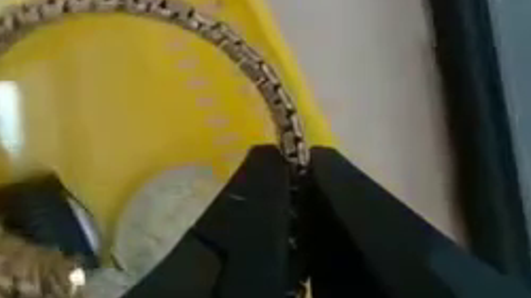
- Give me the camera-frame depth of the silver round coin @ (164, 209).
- about 0.206 meters
